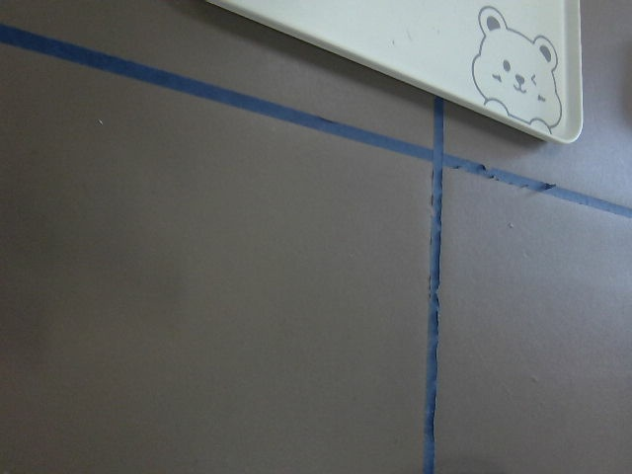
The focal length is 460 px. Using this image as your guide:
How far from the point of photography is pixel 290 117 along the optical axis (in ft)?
0.975

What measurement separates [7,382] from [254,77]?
21.3 centimetres

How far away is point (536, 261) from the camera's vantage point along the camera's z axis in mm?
390

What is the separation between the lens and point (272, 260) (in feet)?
0.915

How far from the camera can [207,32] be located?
0.915 feet

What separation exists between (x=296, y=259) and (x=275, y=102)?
0.332 ft

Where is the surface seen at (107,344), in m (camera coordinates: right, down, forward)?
(-0.106, 0.053, 0.233)

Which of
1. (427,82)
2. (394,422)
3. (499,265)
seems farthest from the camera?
(499,265)

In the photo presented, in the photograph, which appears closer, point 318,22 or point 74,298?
point 74,298

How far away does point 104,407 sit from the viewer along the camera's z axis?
8.99 inches

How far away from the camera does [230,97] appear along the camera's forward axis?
0.918ft

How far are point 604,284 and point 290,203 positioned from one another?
0.326 metres

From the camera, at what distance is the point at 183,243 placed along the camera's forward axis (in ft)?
0.840

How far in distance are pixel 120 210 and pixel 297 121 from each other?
0.405 feet

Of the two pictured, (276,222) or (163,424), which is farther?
(276,222)

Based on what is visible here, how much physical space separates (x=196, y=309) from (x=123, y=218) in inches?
2.45

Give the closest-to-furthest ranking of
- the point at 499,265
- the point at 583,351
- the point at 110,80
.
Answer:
the point at 110,80 → the point at 499,265 → the point at 583,351

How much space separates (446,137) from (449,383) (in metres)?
0.185

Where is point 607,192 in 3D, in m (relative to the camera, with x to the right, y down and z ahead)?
(0.286, -0.047, 0.450)

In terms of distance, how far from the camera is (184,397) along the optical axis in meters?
0.246

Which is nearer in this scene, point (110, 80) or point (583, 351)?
point (110, 80)

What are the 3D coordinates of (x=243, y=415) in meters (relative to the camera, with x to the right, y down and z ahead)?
(-0.041, 0.099, 0.259)

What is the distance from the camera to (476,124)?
37.7 centimetres
